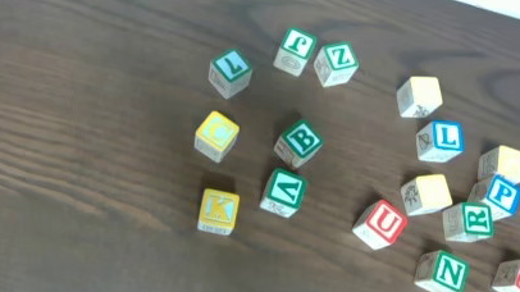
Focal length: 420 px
<question>Tell me: right or left, which way does the blue-lettered block at (439, 138) have to move to be centred across the width of the photo?</question>
<answer>left</answer>
<question>Is the blue-lettered block at (439, 138) down or up from the cube at (228, 71), going by the image?</question>
<answer>down</answer>
<question>Pretend the robot grabs the blue-lettered block at (439, 138) and brings it to the cube at (228, 71). Does the gripper carry it left or right in the frame?</question>
<answer>left</answer>
<question>Is a finger opening of 18 millimeters too small for the cube at (228, 71)? Reply YES or NO.</question>
<answer>YES</answer>
